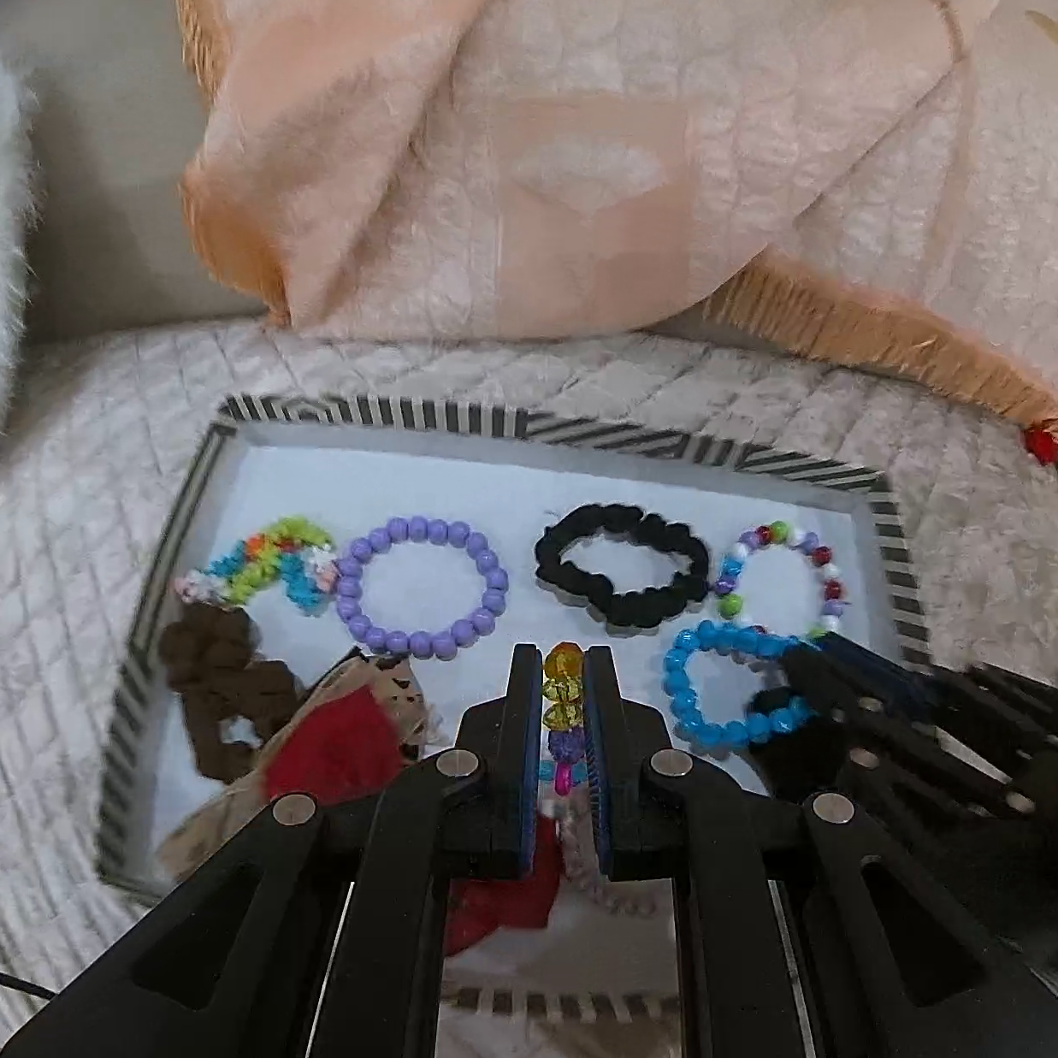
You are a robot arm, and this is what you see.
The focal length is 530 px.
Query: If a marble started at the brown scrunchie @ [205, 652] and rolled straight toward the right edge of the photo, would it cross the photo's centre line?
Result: yes
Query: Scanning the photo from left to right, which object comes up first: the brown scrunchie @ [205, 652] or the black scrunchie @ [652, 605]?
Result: the brown scrunchie
